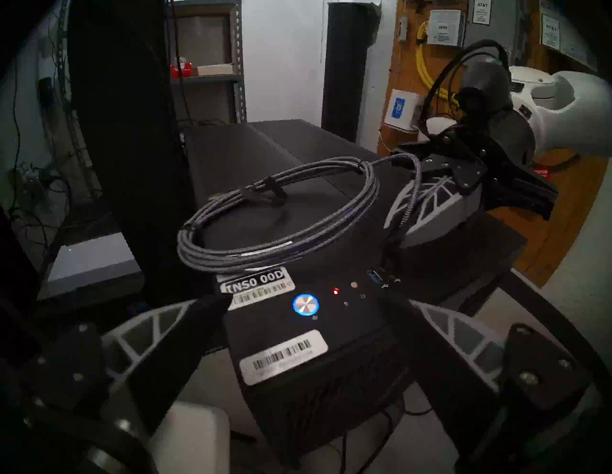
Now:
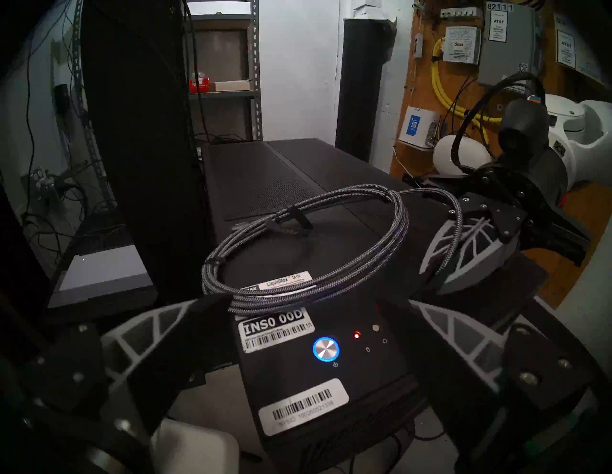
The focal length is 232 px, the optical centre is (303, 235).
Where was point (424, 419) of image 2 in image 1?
[413, 395]
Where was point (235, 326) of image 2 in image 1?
[218, 288]
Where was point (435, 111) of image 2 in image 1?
[420, 94]
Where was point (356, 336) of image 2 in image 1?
[335, 293]
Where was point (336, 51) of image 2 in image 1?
[321, 34]
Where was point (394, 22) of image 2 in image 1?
[379, 5]
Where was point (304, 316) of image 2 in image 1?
[285, 276]
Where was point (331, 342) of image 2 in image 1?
[310, 298]
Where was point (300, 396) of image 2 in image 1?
[280, 347]
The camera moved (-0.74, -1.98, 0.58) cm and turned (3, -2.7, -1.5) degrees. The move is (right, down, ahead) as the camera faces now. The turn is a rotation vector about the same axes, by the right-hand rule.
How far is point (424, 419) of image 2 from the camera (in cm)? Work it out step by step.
In image 1: (413, 395)
Lens distortion: too large to triangulate
Estimated depth ≈ 55.5 cm
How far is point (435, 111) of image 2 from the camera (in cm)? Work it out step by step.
In image 1: (420, 94)
Lens distortion: too large to triangulate
Estimated depth ≈ 114.8 cm
